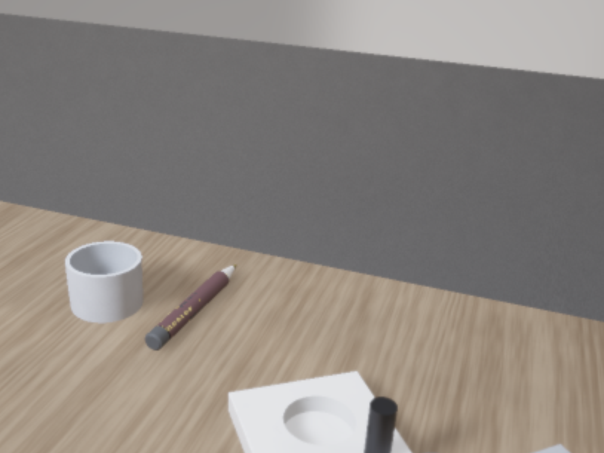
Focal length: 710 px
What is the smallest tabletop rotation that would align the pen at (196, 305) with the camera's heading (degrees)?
21°
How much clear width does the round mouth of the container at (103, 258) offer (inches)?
1.3 inches
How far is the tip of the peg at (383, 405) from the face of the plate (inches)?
1.0 inches
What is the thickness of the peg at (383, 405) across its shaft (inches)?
0.4 inches
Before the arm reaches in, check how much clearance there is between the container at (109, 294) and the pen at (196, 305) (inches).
0.8 inches
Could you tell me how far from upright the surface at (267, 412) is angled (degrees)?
90°
